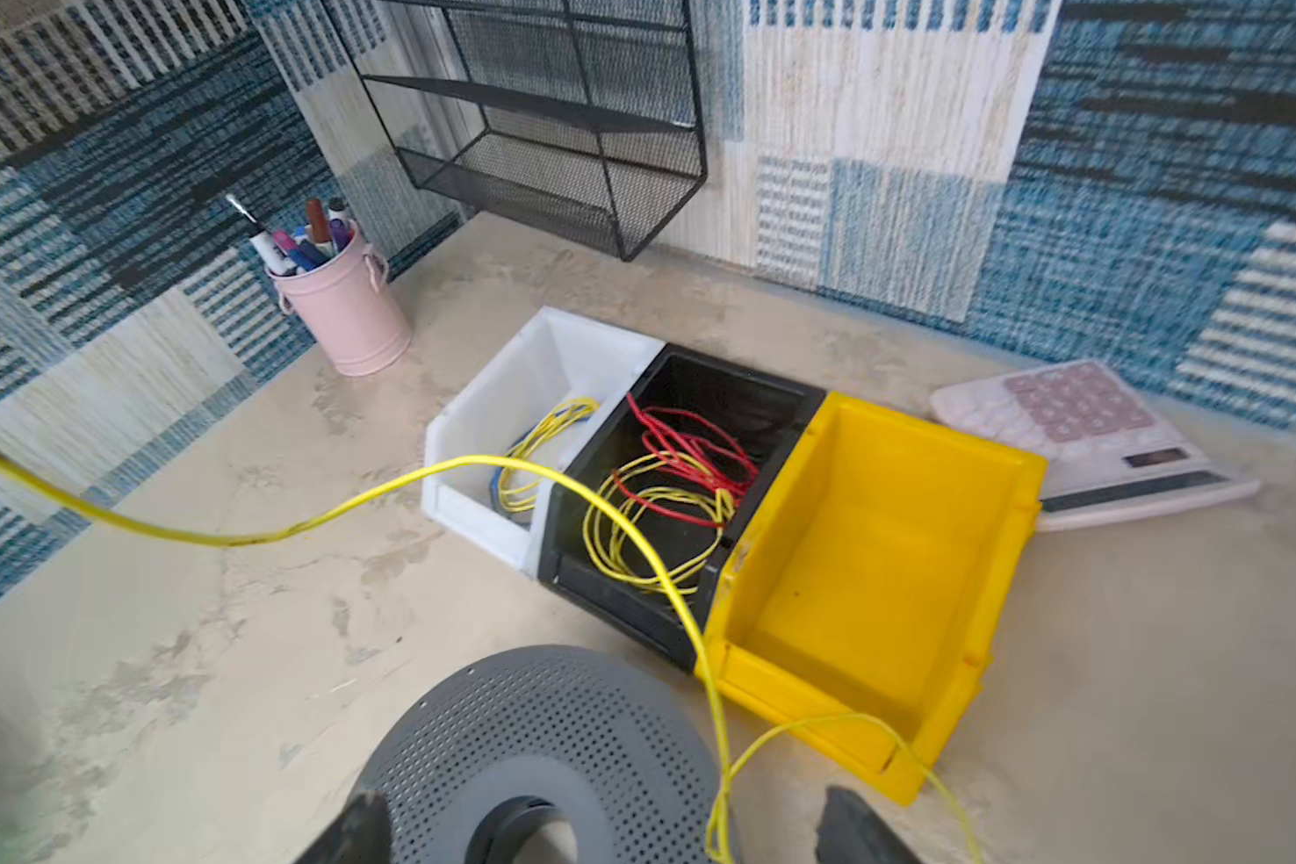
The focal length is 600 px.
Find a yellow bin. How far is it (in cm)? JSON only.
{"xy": [874, 558], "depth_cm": 38.7}
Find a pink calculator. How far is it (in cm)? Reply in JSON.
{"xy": [1126, 471], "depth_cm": 35.6}
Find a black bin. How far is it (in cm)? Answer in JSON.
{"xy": [757, 405], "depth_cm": 40.6}
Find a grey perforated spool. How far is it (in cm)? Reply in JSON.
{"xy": [546, 723], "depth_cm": 30.4}
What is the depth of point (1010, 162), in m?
0.41
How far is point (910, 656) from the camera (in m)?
0.35
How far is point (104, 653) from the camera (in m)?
0.49
